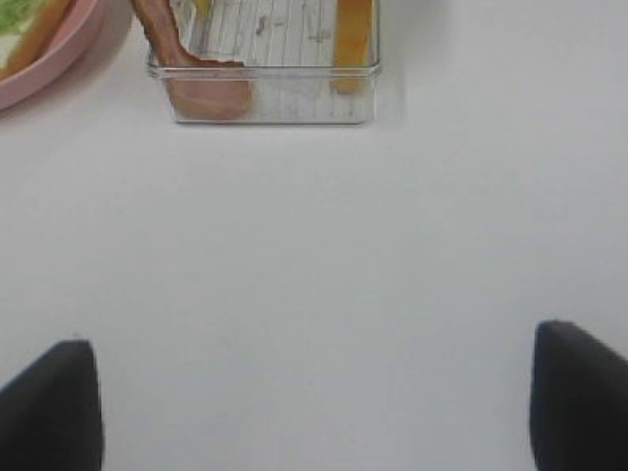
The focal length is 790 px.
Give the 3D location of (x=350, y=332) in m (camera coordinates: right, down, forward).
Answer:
(0.017, 0.047, 0.385)

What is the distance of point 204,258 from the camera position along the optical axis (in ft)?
1.35

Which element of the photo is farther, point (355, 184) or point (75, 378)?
point (355, 184)

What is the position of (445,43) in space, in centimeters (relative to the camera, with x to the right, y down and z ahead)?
(8.5, -12.4, 50.4)

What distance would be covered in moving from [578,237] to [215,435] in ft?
0.68

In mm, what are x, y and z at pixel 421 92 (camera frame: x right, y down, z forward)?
(66, -88, 479)

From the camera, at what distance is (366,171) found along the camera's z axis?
1.458 ft

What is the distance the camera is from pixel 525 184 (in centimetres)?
43.5

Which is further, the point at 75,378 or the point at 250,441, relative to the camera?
the point at 250,441

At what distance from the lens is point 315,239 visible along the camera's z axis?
41.7cm

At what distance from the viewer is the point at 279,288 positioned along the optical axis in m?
0.40

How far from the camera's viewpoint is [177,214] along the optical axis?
430 mm

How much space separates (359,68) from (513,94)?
10.9 cm

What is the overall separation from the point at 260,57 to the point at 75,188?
5.72 inches

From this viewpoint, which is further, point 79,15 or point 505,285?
point 79,15

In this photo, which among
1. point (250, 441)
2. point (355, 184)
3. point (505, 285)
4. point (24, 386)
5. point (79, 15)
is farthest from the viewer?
point (79, 15)

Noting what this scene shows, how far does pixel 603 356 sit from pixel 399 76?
1.308 ft

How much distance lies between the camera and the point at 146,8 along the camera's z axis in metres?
0.42

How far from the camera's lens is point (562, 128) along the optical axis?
0.46m

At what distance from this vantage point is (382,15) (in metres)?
0.52

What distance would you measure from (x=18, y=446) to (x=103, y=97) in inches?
16.56

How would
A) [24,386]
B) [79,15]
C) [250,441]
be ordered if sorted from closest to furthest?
[24,386]
[250,441]
[79,15]

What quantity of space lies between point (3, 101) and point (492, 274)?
0.30m
